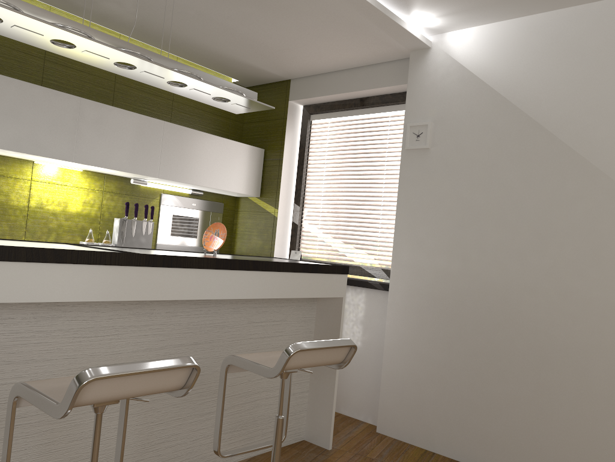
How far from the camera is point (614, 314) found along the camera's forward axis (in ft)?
9.23

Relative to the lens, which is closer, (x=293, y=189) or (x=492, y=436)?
(x=492, y=436)

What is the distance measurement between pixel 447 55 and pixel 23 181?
117 inches

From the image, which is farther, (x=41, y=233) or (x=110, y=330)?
(x=41, y=233)

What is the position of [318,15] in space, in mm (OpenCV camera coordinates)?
(69, -1340, 3315)

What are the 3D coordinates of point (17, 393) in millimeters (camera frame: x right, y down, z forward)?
(-874, 489, 1603)

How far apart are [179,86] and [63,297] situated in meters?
1.28

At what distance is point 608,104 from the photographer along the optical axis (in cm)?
291

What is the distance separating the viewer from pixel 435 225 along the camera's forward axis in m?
3.52

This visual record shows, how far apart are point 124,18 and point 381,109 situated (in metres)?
1.99

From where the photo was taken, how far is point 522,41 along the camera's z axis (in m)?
3.25

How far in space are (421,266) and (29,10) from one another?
8.58ft

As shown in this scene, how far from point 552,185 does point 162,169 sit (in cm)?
267

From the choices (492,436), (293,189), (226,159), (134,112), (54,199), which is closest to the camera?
(492,436)

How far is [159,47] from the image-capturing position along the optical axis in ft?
13.6

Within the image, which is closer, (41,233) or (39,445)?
(39,445)

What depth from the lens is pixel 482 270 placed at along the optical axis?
329 centimetres

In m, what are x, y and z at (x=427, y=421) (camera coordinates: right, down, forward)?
(0.78, 1.23, 3.45)

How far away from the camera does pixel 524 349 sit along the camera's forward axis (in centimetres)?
309

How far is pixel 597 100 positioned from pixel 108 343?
2.83 meters

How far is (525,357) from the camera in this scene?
308 centimetres

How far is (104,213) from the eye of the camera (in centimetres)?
401

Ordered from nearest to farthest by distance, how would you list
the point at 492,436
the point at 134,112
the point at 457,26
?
the point at 492,436 < the point at 457,26 < the point at 134,112
